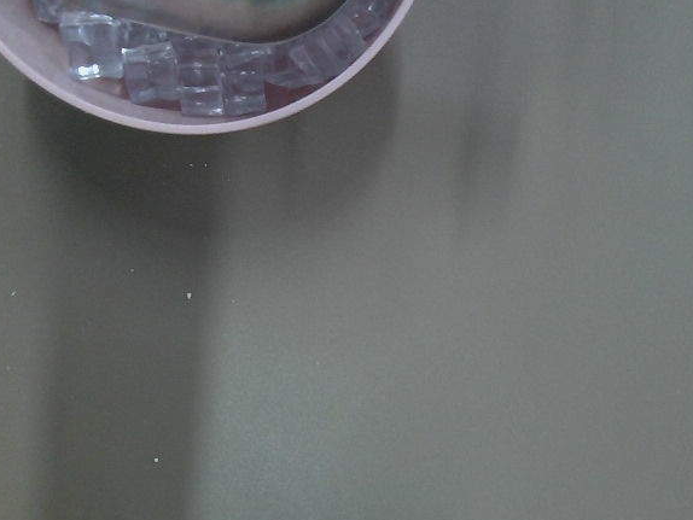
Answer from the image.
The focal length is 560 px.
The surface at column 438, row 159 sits 31.9 centimeters from the camera.
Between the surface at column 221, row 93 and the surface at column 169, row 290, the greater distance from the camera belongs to the surface at column 169, row 290.
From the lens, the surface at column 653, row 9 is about 31.9 centimeters away.
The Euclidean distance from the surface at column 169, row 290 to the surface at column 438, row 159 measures 17.0 centimeters.
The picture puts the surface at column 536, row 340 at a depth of 33.1 centimeters.
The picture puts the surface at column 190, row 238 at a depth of 31.5 centimeters.
